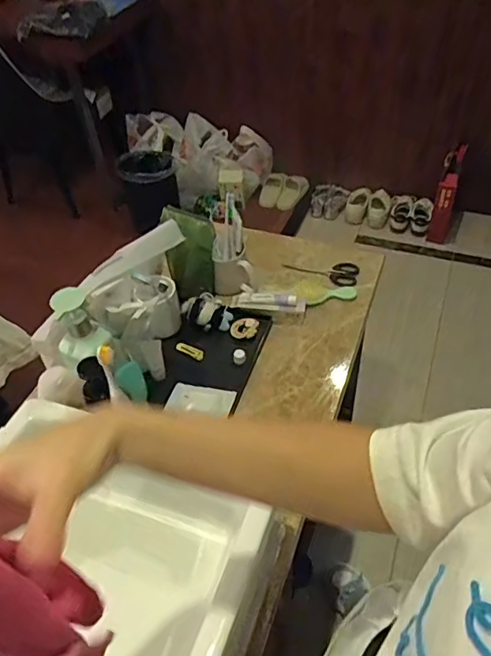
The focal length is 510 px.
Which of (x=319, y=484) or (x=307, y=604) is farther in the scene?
(x=307, y=604)

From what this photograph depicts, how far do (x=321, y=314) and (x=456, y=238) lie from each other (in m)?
1.255

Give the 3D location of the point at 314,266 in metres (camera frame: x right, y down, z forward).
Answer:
(0.140, -0.124, 1.031)

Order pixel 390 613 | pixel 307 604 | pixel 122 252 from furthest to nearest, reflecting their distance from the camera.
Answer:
pixel 307 604 → pixel 122 252 → pixel 390 613

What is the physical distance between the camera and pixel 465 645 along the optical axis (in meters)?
0.213

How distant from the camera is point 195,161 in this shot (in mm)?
2160

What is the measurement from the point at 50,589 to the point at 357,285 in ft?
2.582

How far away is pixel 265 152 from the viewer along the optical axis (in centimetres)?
222.8

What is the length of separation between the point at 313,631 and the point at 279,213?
153.5 centimetres

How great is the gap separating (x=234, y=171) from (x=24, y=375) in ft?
3.944

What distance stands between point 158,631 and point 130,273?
0.501m

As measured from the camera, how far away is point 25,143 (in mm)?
2081

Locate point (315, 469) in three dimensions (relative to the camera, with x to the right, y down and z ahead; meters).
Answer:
(0.048, 0.097, 0.347)

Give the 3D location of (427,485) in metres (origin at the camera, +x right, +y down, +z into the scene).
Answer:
(0.112, 0.097, 0.313)

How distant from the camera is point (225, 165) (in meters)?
2.138

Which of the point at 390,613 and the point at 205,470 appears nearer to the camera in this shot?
the point at 205,470

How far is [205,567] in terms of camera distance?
609mm

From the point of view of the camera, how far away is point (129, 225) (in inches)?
82.54

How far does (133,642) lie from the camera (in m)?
0.582

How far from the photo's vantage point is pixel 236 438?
0.352 m

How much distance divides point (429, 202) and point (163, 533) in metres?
1.755

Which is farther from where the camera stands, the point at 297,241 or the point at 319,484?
the point at 297,241

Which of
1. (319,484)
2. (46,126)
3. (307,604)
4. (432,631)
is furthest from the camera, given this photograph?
(46,126)
